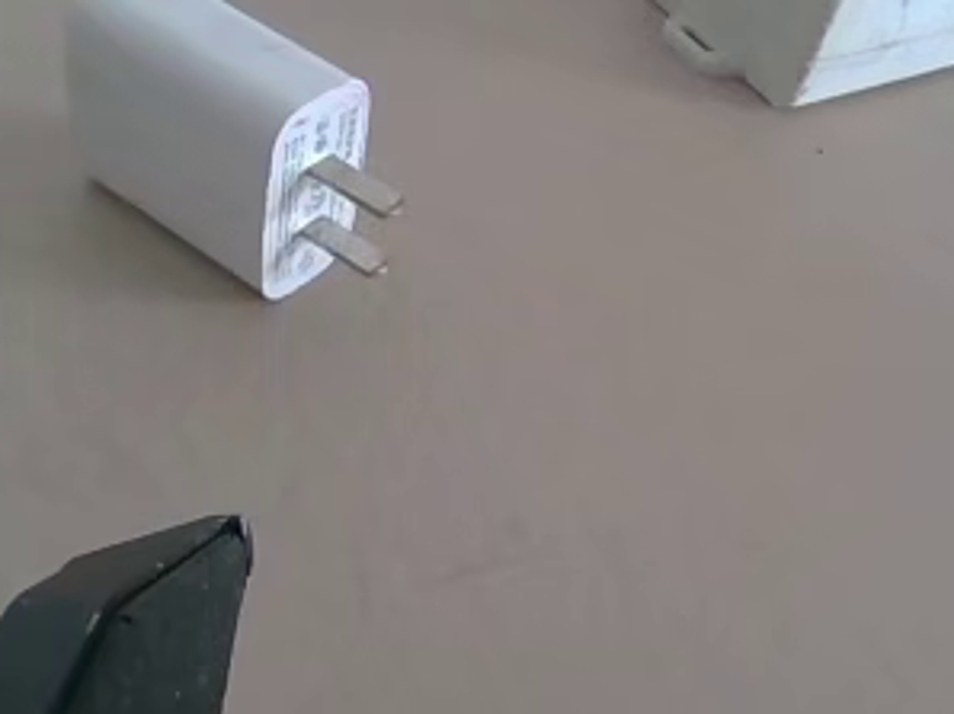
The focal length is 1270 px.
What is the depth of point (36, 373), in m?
0.212
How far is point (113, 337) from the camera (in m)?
0.220
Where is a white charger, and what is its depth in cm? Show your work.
Pixel: (212, 126)
Opposite edges: (69, 47), (357, 215)
Span in the image = √((357 − 69)² + (215 − 47)²) = 333 px
Physical span ≈ 5.4 cm
Distance = focal length × physical span / span in the image = 1270 × 5.4 / 333 = 20.6 cm
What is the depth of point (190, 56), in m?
0.201
